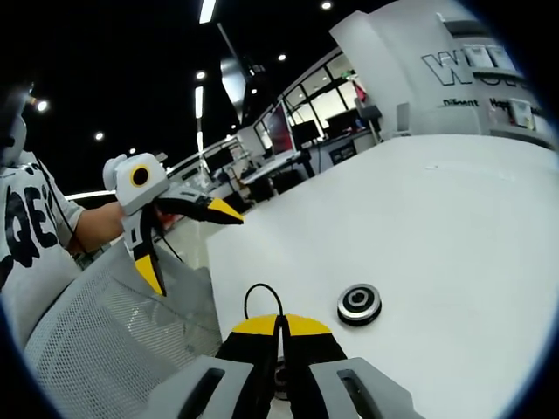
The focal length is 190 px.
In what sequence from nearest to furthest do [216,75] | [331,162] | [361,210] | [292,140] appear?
1. [361,210]
2. [292,140]
3. [331,162]
4. [216,75]

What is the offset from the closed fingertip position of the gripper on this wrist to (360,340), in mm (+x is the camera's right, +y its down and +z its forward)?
(67, 46, 7)

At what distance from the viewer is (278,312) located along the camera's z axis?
0.669ft

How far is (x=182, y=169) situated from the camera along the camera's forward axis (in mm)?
4176

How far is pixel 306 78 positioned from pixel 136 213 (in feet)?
13.918

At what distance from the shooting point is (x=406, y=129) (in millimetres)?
1532

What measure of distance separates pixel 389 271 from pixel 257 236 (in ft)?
1.000

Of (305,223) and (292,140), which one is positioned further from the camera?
(292,140)

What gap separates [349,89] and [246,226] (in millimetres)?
3320

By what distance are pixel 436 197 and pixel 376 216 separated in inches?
5.03

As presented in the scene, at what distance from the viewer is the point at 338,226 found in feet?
1.028

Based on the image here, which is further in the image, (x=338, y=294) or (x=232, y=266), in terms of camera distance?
(x=232, y=266)

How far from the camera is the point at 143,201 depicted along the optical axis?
19.6 centimetres

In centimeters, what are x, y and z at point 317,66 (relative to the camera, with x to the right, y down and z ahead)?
(69.6, -301.5, 261.0)

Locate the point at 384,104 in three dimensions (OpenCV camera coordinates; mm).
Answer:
(1243, -1419, 1645)

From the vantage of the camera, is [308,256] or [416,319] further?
[308,256]

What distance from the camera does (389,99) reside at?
1533 mm

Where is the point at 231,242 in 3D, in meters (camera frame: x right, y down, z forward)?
(-0.128, 0.053, 0.465)

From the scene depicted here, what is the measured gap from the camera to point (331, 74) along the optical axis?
2.548 metres

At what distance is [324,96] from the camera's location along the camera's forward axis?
3.043 meters

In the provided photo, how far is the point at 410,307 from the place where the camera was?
0.435 ft

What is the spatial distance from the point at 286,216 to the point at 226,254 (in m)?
0.172

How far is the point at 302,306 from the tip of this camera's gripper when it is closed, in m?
0.084

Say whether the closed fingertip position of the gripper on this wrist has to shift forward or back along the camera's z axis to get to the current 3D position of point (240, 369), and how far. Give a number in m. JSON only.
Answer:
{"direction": "back", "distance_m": 0.077}

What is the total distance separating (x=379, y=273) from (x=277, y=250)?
0.619 feet

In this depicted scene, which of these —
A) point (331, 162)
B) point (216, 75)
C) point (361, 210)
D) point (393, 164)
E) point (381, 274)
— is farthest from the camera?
point (216, 75)

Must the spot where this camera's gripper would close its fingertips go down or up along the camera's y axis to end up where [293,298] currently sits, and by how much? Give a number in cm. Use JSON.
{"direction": "down", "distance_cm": 3.3}
